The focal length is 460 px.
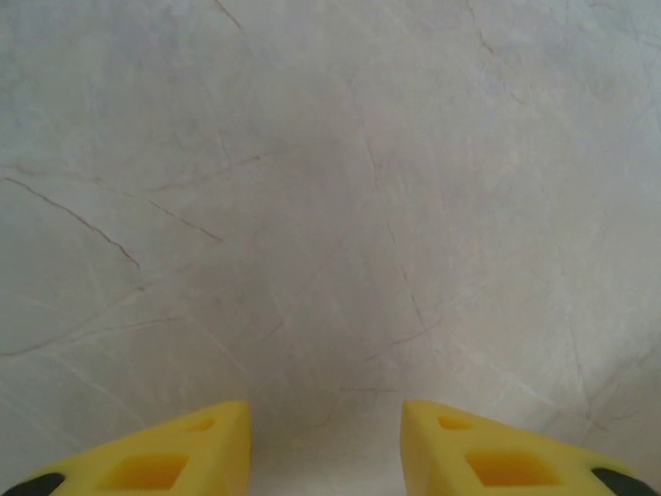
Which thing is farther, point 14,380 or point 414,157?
point 414,157

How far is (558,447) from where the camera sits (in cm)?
7.0

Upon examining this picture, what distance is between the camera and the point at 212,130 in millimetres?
96

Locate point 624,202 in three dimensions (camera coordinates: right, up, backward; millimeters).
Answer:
(80, 12, -125)

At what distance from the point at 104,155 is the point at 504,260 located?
0.310 feet

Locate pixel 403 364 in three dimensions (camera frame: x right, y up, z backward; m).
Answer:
(0.017, -0.027, -0.107)

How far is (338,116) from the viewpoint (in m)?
0.10

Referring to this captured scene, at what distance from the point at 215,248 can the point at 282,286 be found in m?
0.02

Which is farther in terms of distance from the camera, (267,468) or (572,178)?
(572,178)

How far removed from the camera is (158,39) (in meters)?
0.09

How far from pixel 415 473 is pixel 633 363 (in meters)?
0.08

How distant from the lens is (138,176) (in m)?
0.09

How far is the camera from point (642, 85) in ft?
0.42

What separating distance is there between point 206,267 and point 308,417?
0.04m

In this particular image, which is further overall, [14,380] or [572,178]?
[572,178]

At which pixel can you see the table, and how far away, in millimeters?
[329,202], 103 millimeters

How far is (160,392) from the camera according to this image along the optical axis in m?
0.09

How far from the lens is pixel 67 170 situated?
89 millimetres
